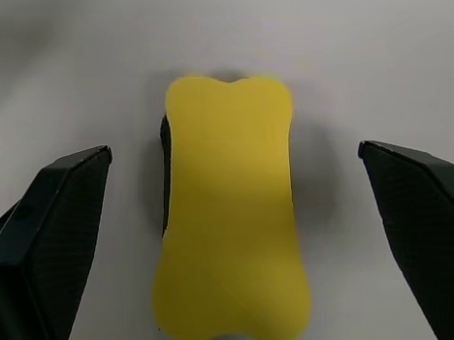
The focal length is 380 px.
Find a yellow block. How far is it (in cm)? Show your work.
Position in the image: (231, 275)
Edge pixels: (231, 83), (231, 332)
Size in pixels = 332 - 83 = 249 px
Actual size ≈ 6.2 cm
Depth = focal length * actual size / size in pixels = 380 * 6.2 / 249 = 9.5 cm
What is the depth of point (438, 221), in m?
0.071
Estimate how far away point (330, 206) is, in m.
0.111
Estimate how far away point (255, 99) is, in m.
0.105
